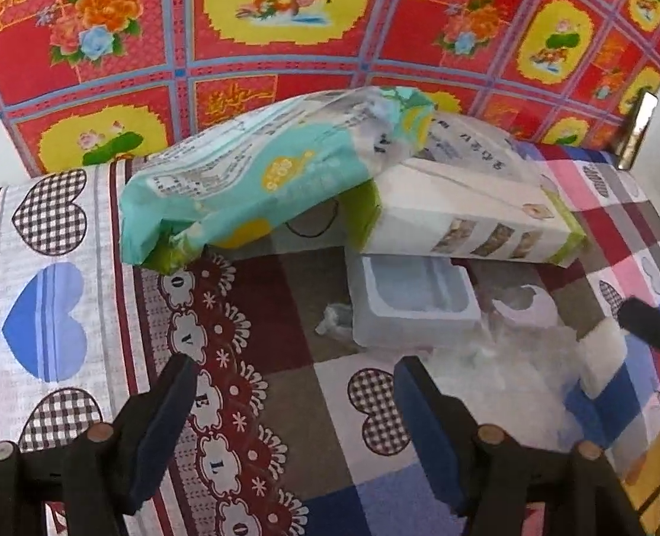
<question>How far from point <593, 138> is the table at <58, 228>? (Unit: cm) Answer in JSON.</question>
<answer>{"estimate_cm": 72.3}</answer>
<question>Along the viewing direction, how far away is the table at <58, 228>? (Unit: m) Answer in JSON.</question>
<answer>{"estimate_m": 0.217}</answer>
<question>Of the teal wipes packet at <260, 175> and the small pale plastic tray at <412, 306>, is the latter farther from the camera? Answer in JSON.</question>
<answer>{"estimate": true}</answer>
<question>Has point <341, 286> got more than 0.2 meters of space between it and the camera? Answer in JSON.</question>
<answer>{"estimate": true}</answer>
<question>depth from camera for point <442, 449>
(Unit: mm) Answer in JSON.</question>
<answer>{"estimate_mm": 76}</answer>
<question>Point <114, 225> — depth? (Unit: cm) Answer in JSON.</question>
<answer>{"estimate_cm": 23.1}</answer>
